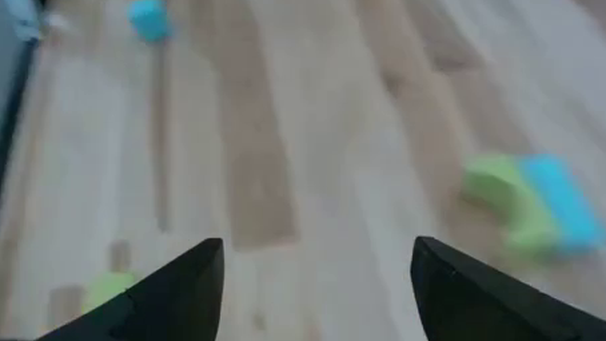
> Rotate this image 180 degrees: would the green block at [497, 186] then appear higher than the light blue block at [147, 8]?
Yes.
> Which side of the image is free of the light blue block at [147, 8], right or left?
Right.
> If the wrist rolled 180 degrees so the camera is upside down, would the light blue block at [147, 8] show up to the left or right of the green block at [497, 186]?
Right.
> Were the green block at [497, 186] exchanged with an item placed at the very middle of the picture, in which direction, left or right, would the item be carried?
Right.
